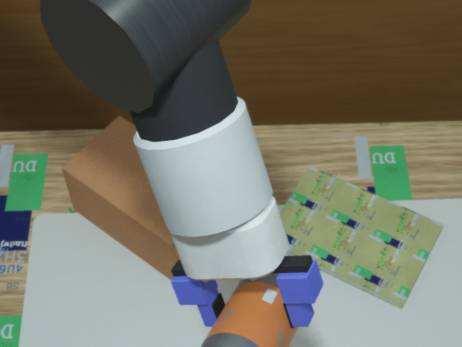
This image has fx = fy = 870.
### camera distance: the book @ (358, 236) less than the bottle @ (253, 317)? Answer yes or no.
no

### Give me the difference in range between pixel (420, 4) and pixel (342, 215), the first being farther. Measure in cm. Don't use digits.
eighteen centimetres

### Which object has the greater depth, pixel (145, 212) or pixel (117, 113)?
pixel (117, 113)

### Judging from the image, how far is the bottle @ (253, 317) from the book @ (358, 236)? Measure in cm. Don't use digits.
forty-seven centimetres

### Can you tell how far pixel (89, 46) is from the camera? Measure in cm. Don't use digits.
forty-seven centimetres

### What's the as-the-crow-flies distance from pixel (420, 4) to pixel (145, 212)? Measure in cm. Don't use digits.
fifty-two centimetres

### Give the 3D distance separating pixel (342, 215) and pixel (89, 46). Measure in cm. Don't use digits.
fifty-nine centimetres

